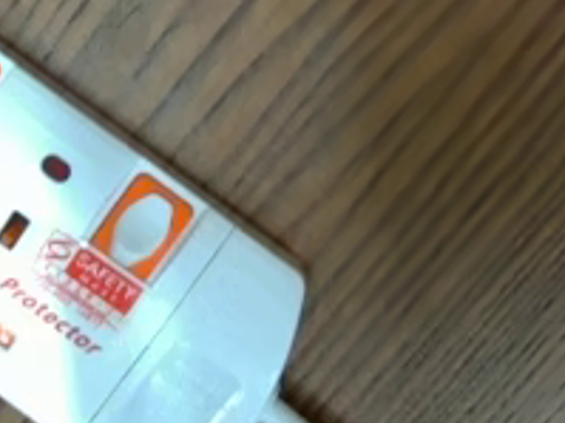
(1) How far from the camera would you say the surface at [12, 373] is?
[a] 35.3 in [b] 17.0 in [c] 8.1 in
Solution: [c]
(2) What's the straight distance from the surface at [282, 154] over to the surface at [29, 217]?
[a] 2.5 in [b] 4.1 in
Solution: [a]
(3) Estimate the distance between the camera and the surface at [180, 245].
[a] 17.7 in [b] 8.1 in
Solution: [b]
